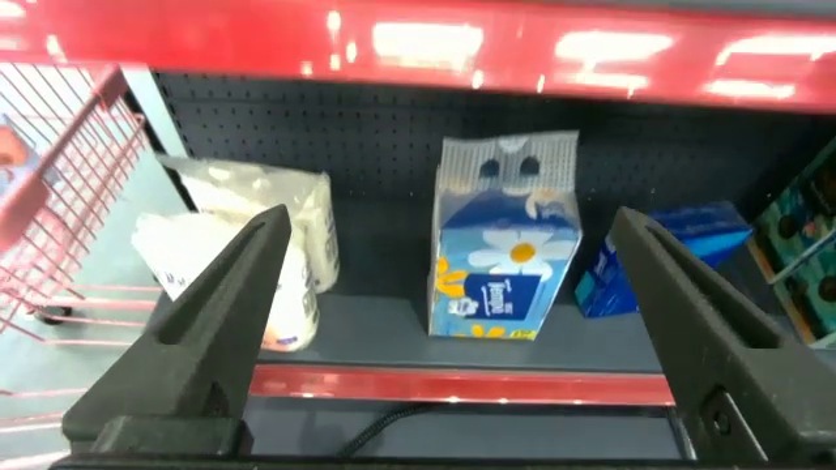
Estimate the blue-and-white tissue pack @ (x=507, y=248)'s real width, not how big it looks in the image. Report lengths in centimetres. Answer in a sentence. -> The physical width of the blue-and-white tissue pack @ (x=507, y=248) comes out to 14.0 cm.
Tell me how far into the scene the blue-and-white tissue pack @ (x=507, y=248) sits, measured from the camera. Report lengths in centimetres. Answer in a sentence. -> In camera coordinates, the blue-and-white tissue pack @ (x=507, y=248) has a depth of 41.7 cm.
